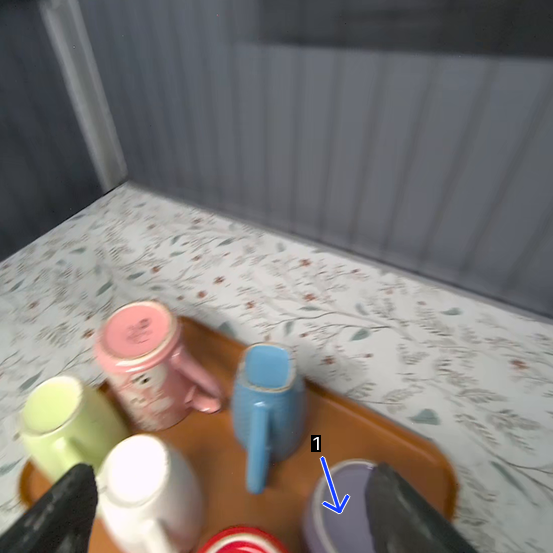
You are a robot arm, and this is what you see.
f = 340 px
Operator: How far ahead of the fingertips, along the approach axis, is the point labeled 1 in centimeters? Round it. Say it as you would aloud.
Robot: Nine centimetres
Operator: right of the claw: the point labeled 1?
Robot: Yes
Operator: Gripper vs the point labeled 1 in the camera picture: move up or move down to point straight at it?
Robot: Down
